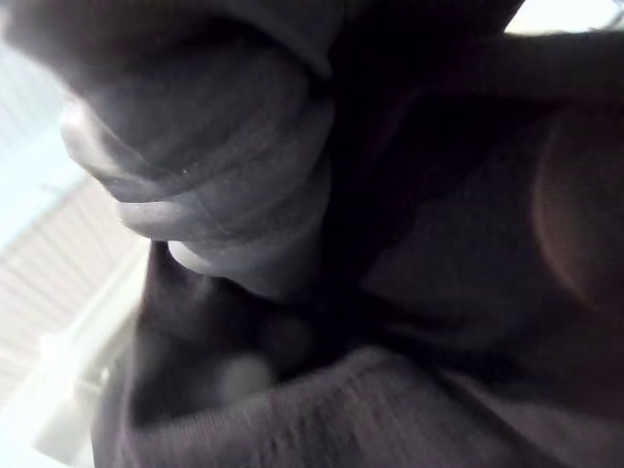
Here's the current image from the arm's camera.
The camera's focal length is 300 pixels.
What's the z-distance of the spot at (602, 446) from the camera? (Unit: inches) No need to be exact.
Maybe 2 inches.
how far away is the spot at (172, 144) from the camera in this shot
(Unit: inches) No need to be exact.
Maybe 2 inches.
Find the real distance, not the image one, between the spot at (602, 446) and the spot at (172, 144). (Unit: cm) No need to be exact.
It's about 10 centimeters.
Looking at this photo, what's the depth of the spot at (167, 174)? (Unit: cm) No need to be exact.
Around 5 centimeters.
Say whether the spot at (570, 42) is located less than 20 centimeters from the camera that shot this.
Yes.
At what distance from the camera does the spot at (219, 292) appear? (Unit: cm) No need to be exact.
Close to 8 centimeters.
